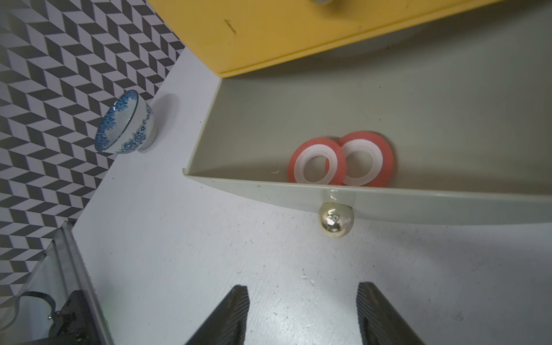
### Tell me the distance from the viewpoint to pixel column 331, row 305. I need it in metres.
0.158 m

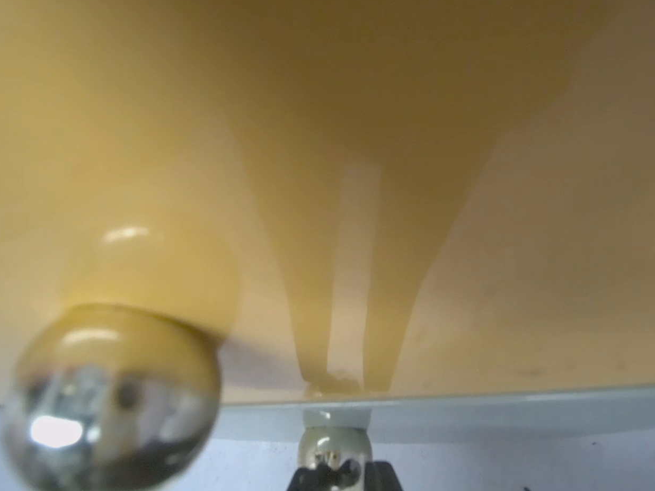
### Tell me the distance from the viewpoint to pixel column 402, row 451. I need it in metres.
0.148 m

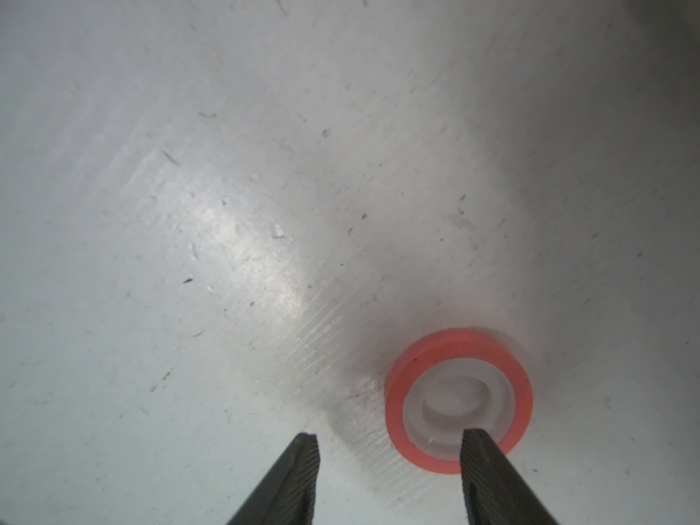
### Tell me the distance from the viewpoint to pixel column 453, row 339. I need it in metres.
0.096 m

